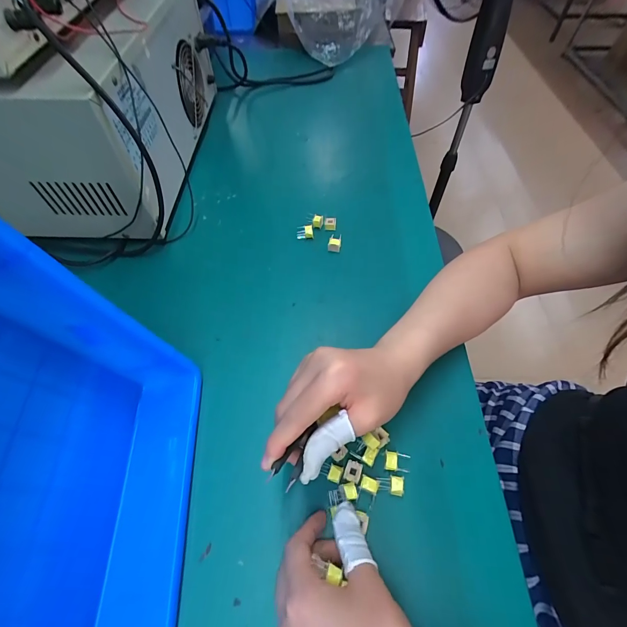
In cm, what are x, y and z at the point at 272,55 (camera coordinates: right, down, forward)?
(-9.5, -60.8, 77.4)

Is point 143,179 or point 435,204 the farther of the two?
point 435,204

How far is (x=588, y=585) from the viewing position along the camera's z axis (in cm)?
29.7

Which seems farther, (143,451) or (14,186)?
(14,186)

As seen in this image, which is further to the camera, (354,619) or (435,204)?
(435,204)

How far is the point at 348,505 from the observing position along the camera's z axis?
26.6cm

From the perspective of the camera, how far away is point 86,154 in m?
0.361

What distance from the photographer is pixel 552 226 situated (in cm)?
33.2

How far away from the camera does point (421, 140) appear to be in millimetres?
946

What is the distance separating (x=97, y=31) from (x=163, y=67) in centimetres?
15.0

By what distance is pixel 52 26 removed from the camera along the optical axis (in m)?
0.340

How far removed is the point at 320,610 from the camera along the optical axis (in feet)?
0.639

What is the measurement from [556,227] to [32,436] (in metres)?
0.478

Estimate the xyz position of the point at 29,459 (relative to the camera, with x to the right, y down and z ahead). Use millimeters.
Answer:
(-192, 99, 223)

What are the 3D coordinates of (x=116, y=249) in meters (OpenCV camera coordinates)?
(-0.277, -0.090, 0.463)

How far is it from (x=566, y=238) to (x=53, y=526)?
47.7cm

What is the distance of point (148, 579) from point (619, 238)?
1.546ft

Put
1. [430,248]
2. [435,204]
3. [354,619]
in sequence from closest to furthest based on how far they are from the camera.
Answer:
1. [354,619]
2. [435,204]
3. [430,248]

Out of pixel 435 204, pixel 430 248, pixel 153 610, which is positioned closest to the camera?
pixel 153 610

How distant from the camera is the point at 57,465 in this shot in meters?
0.239

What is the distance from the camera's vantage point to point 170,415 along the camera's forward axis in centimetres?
32.9

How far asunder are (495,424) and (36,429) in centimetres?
48.4

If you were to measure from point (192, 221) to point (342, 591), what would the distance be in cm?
47.5
